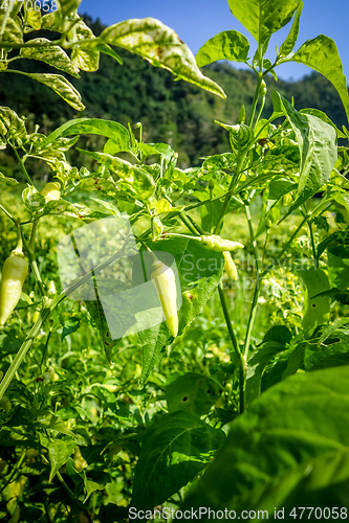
| front-most of the serrated green leaf located at <309, 149>, point <179, 264> | the serrated green leaf located at <309, 149> |
| proximity winner the leaf with holes located at <172, 457> vs point <38, 207> | point <38, 207> |
| camera-to-green leaf located at <190, 293> distance | 26 cm |
| the hanging chili pepper located at <167, 294> distance from lens | 23 cm |
| sensor-to-point <176, 449> distance | 27 cm |
